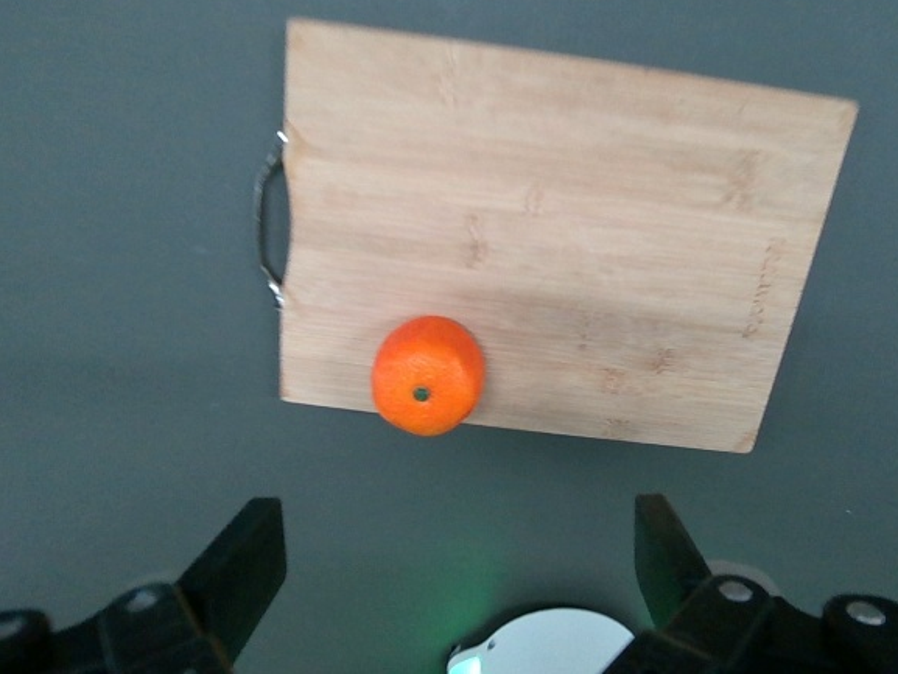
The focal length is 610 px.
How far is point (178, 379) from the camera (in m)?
0.413
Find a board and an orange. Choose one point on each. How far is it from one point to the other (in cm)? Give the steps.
Board: at (557, 223), depth ≈ 37.1 cm
Orange: at (428, 374), depth ≈ 34.8 cm
Offset across the image ≈ 11.8 cm
Depth offset = 37.1 - 34.8 = 2.3 cm
Straight-line distance = √(offset across the image² + depth offset²) = √(11.8² + 2.3²) = 12.0 cm
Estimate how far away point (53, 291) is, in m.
0.393
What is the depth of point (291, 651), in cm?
49.1
